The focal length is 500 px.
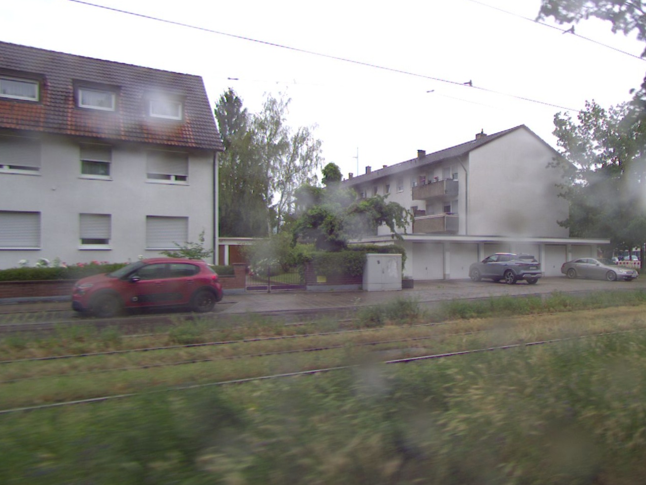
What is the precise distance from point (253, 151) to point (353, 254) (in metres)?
21.9

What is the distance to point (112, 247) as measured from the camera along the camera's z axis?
22.2 meters

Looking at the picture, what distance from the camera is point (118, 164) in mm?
22394

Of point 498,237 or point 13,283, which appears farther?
point 498,237

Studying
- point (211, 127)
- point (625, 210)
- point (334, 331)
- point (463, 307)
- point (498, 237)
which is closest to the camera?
point (334, 331)

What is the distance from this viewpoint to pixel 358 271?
844 inches

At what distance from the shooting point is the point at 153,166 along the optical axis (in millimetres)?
23118

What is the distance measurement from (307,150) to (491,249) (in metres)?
18.8

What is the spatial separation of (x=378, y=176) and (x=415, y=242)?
2246 cm

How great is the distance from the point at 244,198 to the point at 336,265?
22.5m

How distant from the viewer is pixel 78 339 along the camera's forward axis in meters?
9.18

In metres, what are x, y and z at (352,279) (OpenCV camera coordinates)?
(1.30, 1.51, 21.35)

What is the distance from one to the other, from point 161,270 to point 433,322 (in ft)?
26.3

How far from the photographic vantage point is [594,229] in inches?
1414

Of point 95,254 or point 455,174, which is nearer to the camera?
point 95,254

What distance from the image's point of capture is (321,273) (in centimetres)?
2071

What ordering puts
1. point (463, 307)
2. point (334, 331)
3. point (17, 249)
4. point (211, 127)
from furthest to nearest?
point (211, 127) → point (17, 249) → point (463, 307) → point (334, 331)

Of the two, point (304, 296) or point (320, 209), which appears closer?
point (304, 296)

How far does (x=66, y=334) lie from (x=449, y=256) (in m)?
23.8

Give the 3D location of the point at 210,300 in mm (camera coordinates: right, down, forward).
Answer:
(-3260, 1657, 15089)

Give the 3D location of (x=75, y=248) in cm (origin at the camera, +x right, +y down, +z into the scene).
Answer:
(-1007, 25, 2168)

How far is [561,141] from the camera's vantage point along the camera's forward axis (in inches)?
1540

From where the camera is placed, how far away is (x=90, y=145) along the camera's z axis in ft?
72.8
